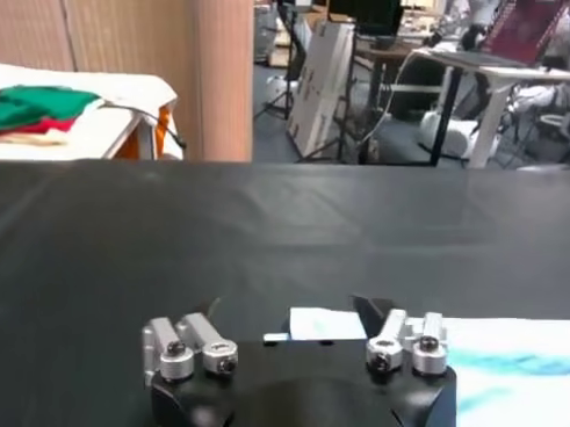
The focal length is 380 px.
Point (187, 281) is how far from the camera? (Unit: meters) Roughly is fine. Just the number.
0.3
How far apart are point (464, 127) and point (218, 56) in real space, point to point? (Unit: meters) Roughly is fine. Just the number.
1.9
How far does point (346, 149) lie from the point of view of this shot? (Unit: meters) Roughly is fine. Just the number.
2.4
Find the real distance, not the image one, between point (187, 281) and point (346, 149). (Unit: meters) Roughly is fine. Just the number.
2.1
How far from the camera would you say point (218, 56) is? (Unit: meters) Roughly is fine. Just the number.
1.5
